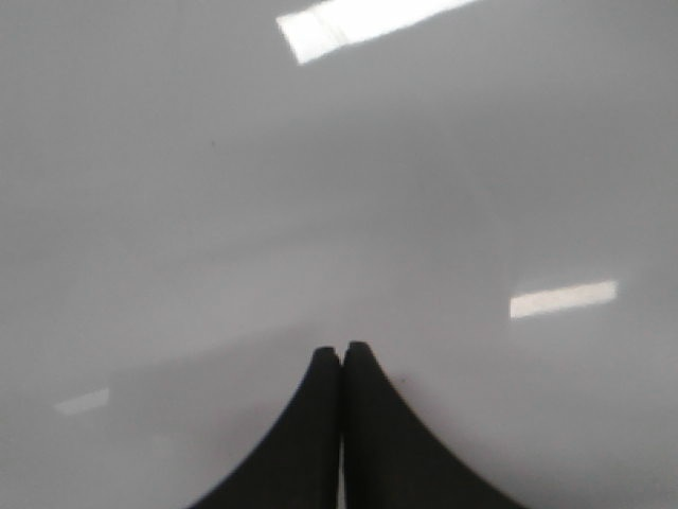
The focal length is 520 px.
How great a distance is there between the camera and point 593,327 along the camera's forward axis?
15.4 cm

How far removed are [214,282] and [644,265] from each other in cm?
13.1

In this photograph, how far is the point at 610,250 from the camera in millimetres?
153

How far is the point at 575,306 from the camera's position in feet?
0.509

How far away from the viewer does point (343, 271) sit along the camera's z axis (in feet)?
0.544

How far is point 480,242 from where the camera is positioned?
159 millimetres

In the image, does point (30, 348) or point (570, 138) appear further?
point (30, 348)

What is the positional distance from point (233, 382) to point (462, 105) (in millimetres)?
114

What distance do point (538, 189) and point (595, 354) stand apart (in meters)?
0.051

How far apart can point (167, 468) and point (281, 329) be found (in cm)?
6.2

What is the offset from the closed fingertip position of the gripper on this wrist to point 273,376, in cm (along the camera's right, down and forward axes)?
(-2.3, 1.2, 5.3)

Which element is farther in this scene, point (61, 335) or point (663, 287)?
point (61, 335)

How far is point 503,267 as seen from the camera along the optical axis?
0.519 feet

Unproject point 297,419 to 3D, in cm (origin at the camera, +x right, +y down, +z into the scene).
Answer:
(-0.6, 2.8, 8.3)

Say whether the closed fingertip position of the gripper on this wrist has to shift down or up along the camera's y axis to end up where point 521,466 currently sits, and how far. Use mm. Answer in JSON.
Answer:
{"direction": "down", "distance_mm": 35}

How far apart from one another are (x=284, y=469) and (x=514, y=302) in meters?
0.108

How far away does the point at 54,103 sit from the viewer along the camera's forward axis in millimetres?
181

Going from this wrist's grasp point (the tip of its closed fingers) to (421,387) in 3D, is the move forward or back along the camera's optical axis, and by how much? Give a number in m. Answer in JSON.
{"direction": "forward", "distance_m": 0.046}

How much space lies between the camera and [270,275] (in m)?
0.170

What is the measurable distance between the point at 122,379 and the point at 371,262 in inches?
3.70

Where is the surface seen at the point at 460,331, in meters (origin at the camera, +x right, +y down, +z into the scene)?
(0.038, 0.027, 0.160)

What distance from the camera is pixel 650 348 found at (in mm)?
152

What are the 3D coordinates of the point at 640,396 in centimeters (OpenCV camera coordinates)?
(8.8, 4.4, 15.2)

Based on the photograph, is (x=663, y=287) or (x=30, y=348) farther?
(x=30, y=348)

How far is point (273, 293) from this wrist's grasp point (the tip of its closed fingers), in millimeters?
60
